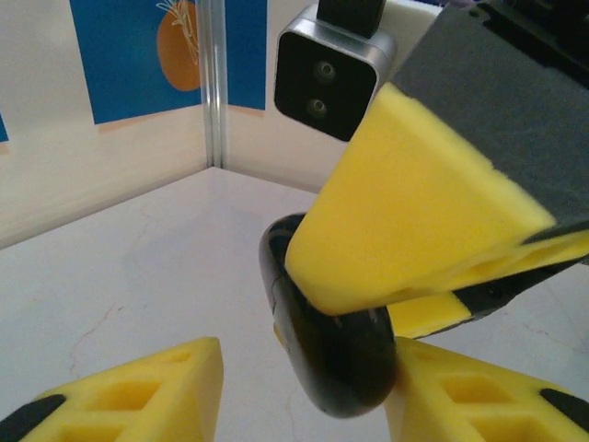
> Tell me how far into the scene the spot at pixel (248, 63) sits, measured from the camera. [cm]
72.5 centimetres
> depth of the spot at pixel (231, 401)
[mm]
296 millimetres
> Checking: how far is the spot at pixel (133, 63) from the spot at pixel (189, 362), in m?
0.661 metres
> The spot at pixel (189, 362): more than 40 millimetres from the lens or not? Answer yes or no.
yes
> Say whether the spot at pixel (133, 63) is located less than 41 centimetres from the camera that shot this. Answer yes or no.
no
